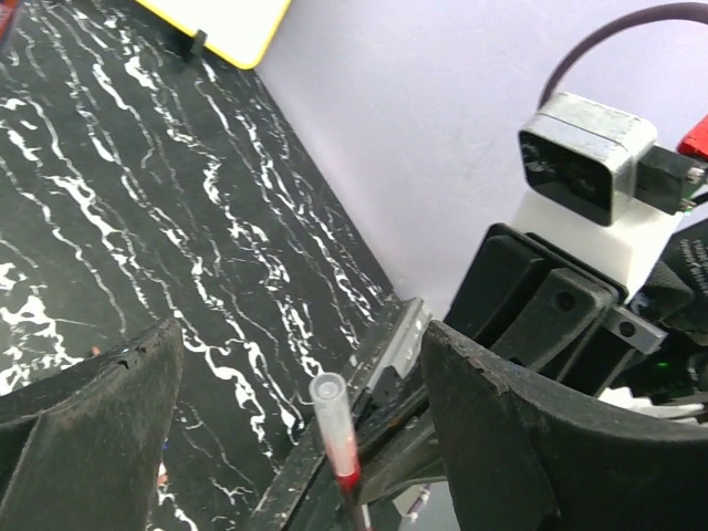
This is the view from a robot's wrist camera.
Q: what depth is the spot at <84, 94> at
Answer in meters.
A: 0.429 meters
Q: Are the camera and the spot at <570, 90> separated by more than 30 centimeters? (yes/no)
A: yes
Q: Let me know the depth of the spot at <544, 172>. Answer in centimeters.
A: 20.2 centimeters
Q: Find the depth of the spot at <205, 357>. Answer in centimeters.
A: 42.4 centimeters
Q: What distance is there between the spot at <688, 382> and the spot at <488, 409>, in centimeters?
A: 25.6 centimeters
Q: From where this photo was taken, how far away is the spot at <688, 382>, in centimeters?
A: 28.9 centimeters
